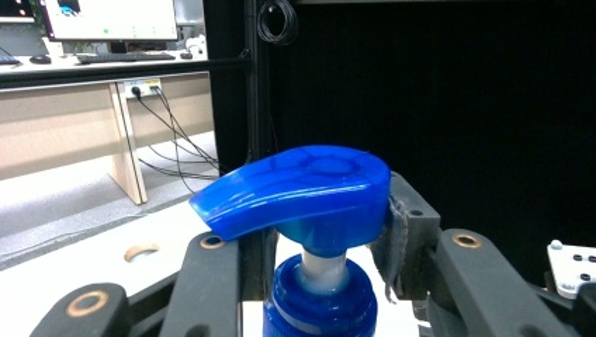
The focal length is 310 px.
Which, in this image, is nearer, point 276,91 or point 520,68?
point 520,68

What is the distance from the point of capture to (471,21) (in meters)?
0.819

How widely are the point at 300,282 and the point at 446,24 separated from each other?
0.987m

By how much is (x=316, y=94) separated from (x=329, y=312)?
1231 millimetres

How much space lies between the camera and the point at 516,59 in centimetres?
77.2

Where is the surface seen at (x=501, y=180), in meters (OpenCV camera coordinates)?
(0.584, 0.033, 0.871)

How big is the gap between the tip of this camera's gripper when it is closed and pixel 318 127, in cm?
121.3

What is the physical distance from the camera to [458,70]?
870 millimetres

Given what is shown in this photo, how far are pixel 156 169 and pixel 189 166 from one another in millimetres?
222

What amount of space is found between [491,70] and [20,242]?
1993 millimetres

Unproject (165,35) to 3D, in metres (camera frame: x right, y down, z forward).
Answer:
(-0.754, -0.758, 1.724)

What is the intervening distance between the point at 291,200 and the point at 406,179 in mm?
1087

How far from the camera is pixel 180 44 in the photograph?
1941mm

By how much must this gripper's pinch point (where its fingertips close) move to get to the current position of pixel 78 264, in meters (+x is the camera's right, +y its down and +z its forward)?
(-0.315, 0.126, 0.307)

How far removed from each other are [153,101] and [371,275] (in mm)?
1485

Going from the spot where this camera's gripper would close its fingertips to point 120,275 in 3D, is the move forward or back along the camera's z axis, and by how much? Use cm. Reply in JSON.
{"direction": "forward", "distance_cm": 29.1}

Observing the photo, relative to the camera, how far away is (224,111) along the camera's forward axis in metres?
1.416

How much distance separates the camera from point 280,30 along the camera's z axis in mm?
1224

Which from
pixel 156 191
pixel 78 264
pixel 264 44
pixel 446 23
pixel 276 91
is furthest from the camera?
pixel 156 191

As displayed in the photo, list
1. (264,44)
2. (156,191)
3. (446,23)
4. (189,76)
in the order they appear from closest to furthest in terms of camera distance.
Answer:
1. (446,23)
2. (264,44)
3. (189,76)
4. (156,191)

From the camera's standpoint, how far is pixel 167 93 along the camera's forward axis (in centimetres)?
160.0

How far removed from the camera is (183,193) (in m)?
1.830

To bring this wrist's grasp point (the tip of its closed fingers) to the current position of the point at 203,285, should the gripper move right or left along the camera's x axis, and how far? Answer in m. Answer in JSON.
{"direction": "left", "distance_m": 0.028}

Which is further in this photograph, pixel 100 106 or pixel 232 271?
pixel 100 106

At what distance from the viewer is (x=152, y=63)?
1058 mm

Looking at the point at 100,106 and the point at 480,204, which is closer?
the point at 480,204

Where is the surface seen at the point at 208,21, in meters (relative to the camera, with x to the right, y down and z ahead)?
(-0.354, -0.585, 1.206)
